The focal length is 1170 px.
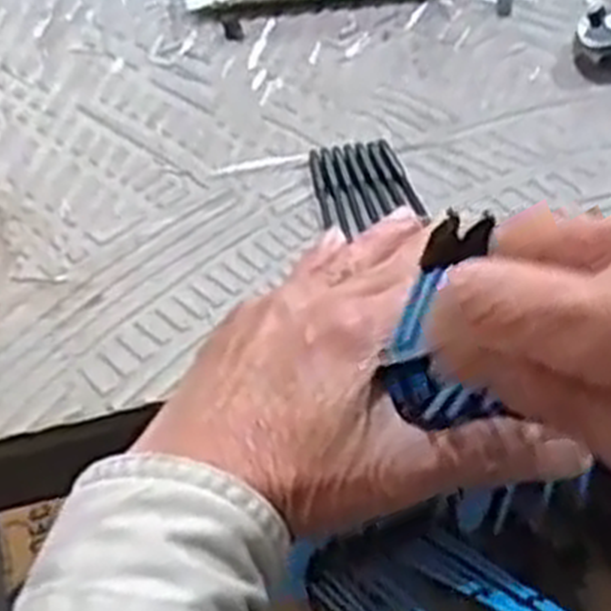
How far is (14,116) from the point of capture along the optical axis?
485mm

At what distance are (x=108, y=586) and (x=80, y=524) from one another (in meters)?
0.03

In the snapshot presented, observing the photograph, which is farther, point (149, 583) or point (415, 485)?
point (415, 485)

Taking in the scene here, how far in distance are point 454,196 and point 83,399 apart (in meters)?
0.16

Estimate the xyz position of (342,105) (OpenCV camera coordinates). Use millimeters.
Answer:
(15, -79, 475)

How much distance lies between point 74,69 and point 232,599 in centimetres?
27.4

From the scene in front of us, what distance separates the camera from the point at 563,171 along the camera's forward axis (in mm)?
445

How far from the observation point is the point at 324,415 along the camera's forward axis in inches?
13.17

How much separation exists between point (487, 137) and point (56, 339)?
0.593 feet

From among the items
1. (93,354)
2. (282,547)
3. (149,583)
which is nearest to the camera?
(149,583)

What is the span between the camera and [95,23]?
0.52 m

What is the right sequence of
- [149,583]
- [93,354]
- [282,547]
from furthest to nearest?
[93,354]
[282,547]
[149,583]

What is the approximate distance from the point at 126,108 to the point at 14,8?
3.28 inches

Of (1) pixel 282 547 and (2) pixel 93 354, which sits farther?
(2) pixel 93 354

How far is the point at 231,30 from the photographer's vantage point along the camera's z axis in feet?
1.67

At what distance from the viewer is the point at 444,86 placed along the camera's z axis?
0.48 metres

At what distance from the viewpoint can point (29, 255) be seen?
0.44 m

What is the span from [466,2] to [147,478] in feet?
0.92

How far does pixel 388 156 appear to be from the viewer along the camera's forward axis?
454 mm

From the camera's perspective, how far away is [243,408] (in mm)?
335

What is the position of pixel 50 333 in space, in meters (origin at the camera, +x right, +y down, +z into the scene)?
(-0.089, 0.010, 0.413)

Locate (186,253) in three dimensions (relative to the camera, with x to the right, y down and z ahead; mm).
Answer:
(-43, -18, 435)
